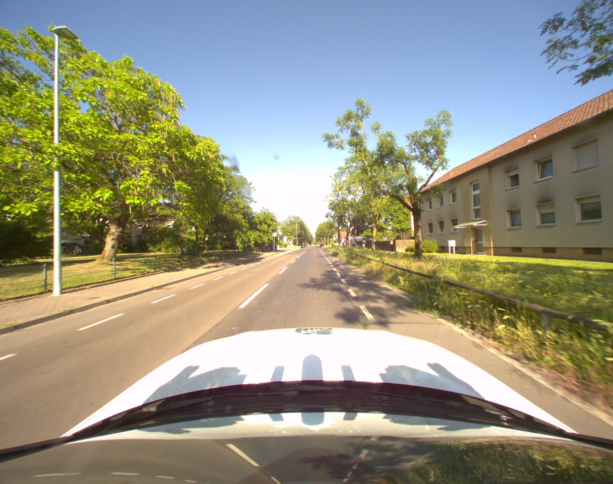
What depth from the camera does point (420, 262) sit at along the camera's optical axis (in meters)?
9.14

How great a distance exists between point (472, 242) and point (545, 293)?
1879 cm

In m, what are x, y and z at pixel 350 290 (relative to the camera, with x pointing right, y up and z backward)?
(1.20, -1.49, -6.97)

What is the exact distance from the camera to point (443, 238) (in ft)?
77.7

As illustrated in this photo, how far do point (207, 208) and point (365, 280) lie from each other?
10.8 meters

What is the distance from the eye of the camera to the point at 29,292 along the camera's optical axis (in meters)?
6.95

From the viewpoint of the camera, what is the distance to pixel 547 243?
45.4 ft

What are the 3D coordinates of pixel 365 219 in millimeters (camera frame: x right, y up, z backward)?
(9045, 3437, -37733)

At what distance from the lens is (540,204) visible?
14176 mm

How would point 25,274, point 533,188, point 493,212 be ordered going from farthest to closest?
point 493,212 → point 533,188 → point 25,274

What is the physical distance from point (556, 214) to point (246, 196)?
34.7 meters

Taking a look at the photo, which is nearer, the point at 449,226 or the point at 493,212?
the point at 493,212

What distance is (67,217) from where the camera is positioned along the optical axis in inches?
608

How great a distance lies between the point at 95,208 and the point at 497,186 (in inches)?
928

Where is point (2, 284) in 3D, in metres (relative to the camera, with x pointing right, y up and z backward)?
(-9.88, -1.39, -7.34)

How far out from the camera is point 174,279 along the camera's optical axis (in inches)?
394

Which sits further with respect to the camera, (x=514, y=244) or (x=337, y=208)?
(x=337, y=208)

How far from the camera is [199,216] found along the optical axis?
1299 centimetres

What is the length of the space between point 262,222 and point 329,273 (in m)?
27.9

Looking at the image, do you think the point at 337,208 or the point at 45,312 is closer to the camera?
the point at 45,312

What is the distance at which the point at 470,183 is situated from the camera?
19.5 meters

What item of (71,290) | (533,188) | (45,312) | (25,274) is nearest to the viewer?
(45,312)

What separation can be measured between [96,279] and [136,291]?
301cm
